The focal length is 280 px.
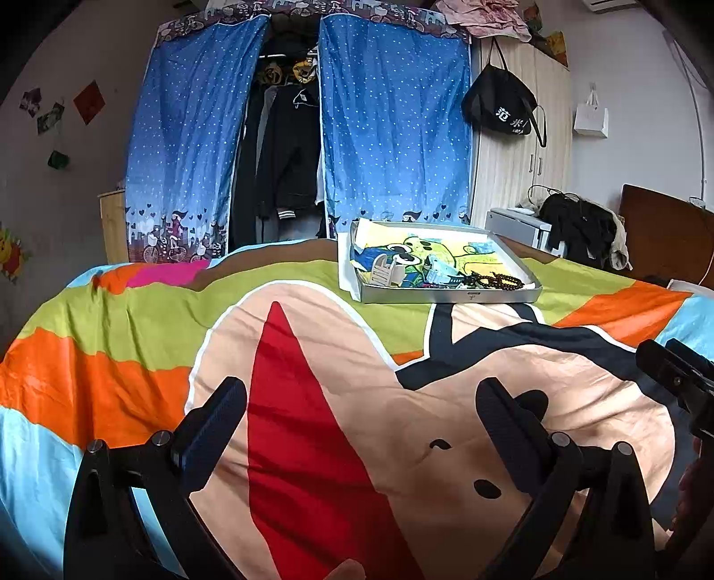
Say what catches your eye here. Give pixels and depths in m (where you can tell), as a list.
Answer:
- dark beaded bracelet [498,280]
- tray [451,295]: 0.422 m

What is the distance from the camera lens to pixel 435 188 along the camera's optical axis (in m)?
1.060

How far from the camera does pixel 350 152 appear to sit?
101.4 cm

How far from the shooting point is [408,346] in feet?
1.288

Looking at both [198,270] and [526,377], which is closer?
[526,377]

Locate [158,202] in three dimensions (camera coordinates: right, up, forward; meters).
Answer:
(-0.940, 0.460, 0.970)

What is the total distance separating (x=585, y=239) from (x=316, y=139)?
3.880 ft

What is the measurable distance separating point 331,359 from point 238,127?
105.4 cm

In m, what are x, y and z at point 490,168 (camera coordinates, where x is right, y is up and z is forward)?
(0.643, 0.645, 1.114)

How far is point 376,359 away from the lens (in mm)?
374

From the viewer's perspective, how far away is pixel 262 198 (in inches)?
41.50

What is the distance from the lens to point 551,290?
46.6 cm

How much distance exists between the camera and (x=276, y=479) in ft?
0.685

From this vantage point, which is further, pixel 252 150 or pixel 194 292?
pixel 252 150

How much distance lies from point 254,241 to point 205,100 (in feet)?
2.338

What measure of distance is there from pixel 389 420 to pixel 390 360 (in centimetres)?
9.9

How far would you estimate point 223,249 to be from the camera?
1.111m

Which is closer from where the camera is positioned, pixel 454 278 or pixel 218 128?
pixel 454 278
